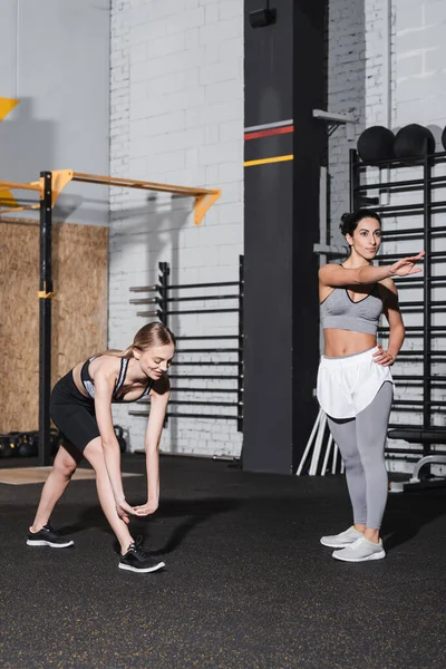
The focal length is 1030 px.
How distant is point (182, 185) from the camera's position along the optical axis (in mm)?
9438

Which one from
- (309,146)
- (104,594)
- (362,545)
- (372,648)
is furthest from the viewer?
(309,146)

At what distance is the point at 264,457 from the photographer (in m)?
7.80

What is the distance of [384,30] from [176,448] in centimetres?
402

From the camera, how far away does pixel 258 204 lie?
7820 mm

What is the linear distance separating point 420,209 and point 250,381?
5.94 feet

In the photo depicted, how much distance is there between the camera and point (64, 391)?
4215mm

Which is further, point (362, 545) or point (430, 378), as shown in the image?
point (430, 378)

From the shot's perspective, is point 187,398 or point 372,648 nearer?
point 372,648

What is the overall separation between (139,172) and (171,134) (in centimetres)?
53

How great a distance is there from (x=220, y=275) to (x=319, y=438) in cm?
205

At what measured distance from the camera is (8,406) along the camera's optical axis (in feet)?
30.9

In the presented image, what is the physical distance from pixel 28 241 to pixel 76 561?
19.0 feet

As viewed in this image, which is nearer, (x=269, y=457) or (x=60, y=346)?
(x=269, y=457)

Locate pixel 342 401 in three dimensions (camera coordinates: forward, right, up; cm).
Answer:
(418, 49, -27)

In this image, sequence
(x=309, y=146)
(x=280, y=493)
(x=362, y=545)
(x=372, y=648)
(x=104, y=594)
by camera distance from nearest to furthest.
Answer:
(x=372, y=648)
(x=104, y=594)
(x=362, y=545)
(x=280, y=493)
(x=309, y=146)

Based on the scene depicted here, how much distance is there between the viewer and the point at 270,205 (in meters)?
7.73

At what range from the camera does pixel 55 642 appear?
2881 mm

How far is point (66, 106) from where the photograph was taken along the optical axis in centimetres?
979

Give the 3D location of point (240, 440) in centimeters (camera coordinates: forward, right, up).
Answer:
(882, 15, -91)

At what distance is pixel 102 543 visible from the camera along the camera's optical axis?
4547mm

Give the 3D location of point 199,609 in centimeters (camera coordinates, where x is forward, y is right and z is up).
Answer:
(331, -8, -88)

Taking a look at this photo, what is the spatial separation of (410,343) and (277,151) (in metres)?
1.74
